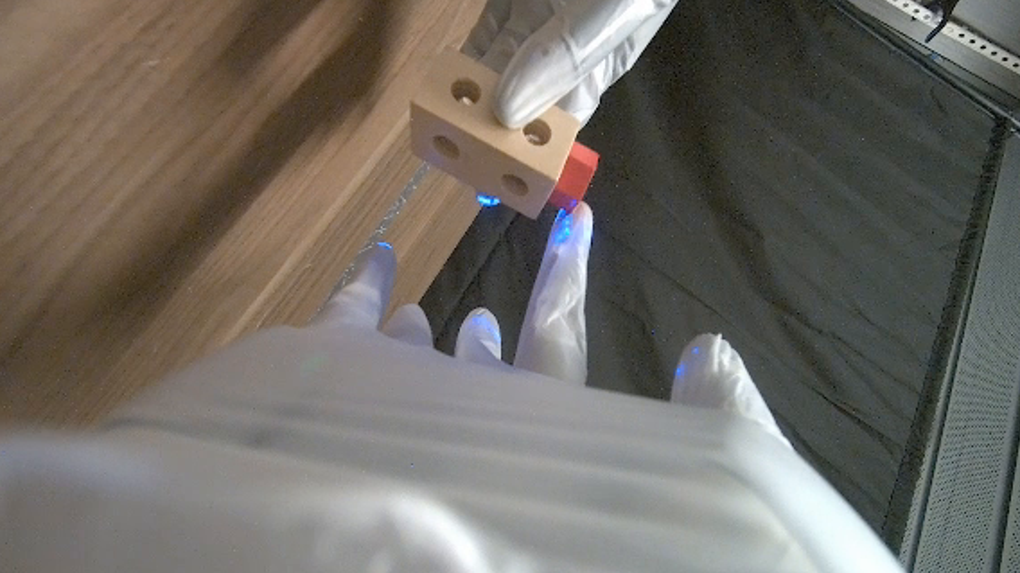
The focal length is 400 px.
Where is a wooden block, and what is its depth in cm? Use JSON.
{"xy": [485, 133], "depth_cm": 14.8}
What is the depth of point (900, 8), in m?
1.63
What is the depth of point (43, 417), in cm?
17.5
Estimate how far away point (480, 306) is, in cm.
63.3
